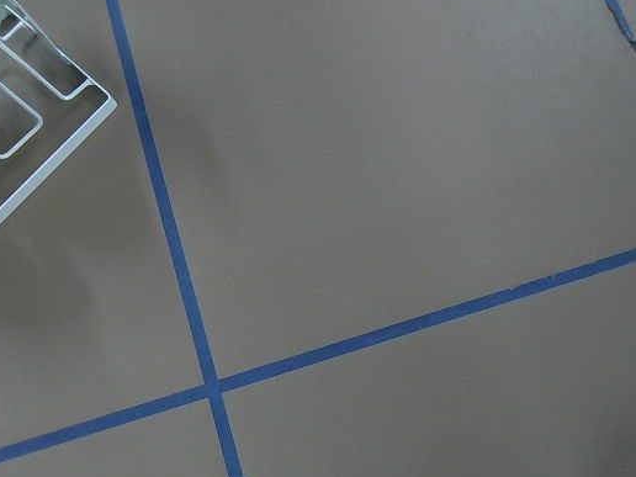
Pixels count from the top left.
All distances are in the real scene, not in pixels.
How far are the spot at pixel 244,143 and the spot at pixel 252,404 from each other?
About 8 inches
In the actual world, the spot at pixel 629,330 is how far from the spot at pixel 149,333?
About 14 inches
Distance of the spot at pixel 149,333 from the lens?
About 17 inches
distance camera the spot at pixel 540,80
About 18 inches
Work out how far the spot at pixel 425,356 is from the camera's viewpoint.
About 17 inches
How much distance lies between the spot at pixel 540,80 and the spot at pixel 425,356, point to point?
About 10 inches
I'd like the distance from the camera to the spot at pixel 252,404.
About 16 inches
